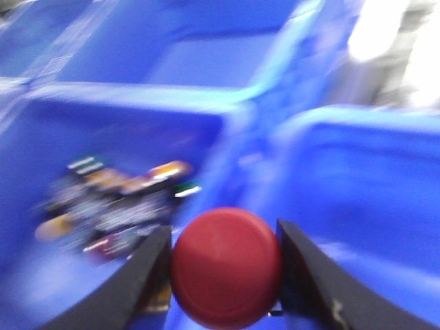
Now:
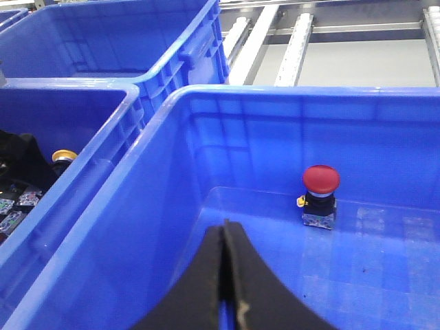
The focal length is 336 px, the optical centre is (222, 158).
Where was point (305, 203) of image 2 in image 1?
out of view
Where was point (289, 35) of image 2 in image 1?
out of view
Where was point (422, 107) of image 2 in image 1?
out of view
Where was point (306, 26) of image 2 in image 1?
out of view
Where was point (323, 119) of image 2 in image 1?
out of view
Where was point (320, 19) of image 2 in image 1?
out of view
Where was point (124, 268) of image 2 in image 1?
out of view
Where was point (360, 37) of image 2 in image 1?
out of view
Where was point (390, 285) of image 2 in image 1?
out of view
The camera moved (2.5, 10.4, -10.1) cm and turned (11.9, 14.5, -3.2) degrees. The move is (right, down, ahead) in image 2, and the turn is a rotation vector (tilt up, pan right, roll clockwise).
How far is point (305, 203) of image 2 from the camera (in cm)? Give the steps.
In image 1: out of view, so can't triangulate
Estimated depth: about 37.0 cm
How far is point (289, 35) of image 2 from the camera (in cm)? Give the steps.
In image 1: out of view, so can't triangulate
Estimated depth: about 85.3 cm
